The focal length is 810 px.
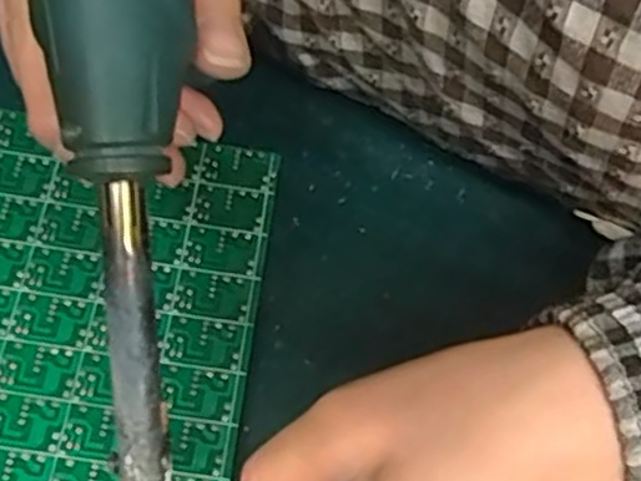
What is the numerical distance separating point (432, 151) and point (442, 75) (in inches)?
3.59

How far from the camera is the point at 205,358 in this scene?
0.915 ft

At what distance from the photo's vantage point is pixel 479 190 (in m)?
0.332

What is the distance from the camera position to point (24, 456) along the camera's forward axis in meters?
0.252

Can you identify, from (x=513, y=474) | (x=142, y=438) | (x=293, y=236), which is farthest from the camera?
(x=293, y=236)

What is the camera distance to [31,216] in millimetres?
299

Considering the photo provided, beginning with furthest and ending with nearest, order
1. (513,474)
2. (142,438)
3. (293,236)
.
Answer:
(293,236) → (142,438) → (513,474)

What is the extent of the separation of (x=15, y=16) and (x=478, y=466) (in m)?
0.174

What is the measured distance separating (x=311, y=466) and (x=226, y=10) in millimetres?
129

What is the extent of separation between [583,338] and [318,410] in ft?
0.232

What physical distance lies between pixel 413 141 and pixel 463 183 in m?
0.028

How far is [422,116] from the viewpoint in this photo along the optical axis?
30.2 centimetres

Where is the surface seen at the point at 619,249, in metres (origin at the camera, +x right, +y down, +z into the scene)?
(0.085, 0.003, 0.238)

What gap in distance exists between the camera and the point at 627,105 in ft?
0.666

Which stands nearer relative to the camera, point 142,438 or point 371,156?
point 142,438

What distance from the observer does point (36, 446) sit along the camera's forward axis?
0.836ft

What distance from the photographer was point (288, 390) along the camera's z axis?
28.9cm

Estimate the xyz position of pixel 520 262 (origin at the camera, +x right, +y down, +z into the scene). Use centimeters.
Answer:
(7.6, 0.9, 31.5)

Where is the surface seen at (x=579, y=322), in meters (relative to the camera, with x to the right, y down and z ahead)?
(0.065, 0.021, 0.206)

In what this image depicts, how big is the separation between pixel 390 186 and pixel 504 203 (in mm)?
45

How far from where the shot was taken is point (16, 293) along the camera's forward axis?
28.2 centimetres

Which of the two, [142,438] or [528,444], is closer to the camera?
[528,444]

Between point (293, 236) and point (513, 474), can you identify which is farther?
point (293, 236)
